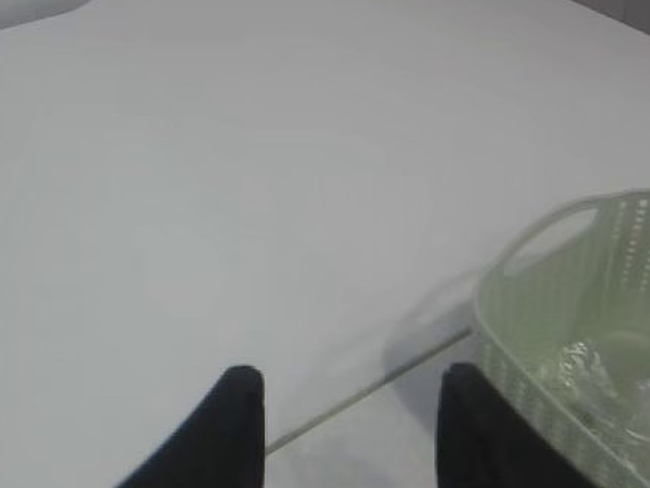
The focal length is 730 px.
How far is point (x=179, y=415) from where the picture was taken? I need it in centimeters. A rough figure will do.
40 cm.
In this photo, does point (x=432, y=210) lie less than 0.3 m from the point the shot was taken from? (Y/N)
N.
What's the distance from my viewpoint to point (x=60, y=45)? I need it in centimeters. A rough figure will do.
73 cm.
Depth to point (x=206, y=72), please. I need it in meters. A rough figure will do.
0.68 m.
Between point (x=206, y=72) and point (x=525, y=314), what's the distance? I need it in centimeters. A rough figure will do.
42 cm.
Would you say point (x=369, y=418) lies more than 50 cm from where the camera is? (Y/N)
N.
